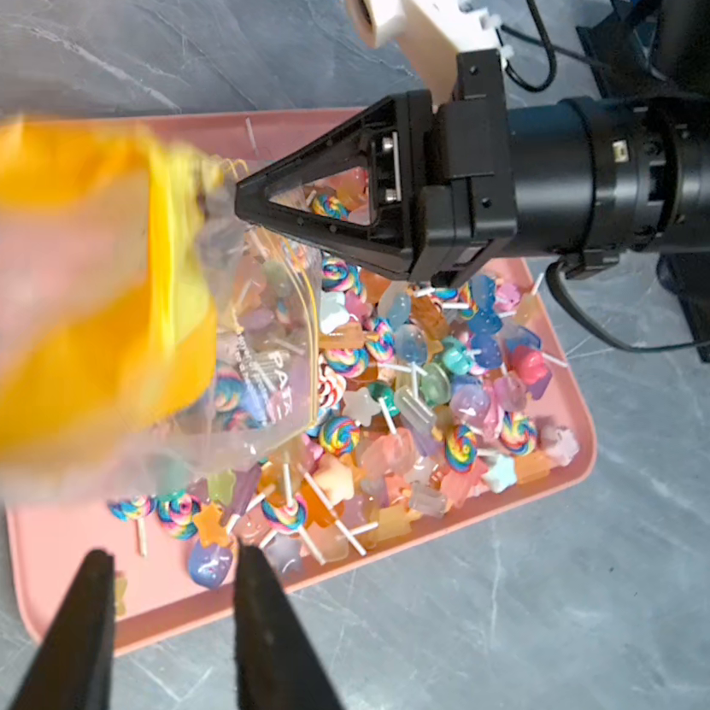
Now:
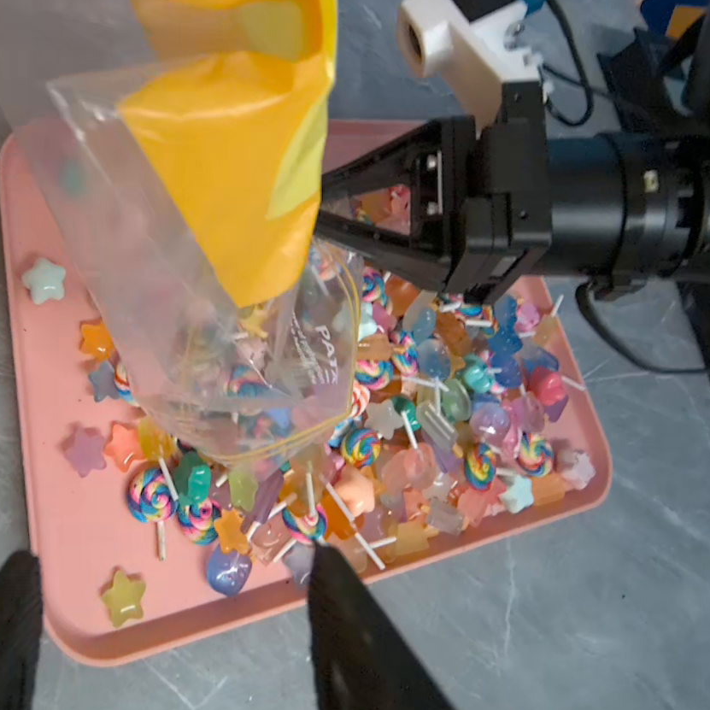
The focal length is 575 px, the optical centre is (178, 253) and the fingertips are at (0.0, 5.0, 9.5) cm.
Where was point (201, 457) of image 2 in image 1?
[176, 454]
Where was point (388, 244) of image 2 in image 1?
[346, 237]
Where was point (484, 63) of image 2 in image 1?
[438, 30]
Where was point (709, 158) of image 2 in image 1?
[681, 121]
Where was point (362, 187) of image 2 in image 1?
[317, 174]
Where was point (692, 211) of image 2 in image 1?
[665, 180]
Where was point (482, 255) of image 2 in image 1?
[444, 246]
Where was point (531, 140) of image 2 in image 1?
[491, 116]
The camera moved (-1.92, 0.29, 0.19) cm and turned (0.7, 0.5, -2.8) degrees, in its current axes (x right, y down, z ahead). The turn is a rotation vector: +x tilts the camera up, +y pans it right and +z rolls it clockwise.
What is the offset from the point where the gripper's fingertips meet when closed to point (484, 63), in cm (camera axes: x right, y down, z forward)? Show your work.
Match in image 1: (438, 30)
Lens distortion: small
Corrected for the turn = (438, 30) rotated by (-0.7, -0.5, 2.8) degrees = (441, 52)
Shift in x = 441 - 484 = -43 px
Pixels from centre = 441 - 178 = 263 px
Depth = (focal length * move right - pixels from centre * move ahead) / shift = (575 * (-1.92) - 263 * 0.19) / (-43) = (-1104 - 49.97) / (-43) = -1153.97 / (-43) = 26.8 cm
Right of the camera ~ 14.3 cm
Down from the camera ~ -8.3 cm
From the fingertips = (right, down, depth) - fingertips = (14.3, -8.3, 26.8) - (0.0, 5.0, 9.5) = (14.3, -13.3, 17.3) cm
Would closing now pinch that exact spot? no
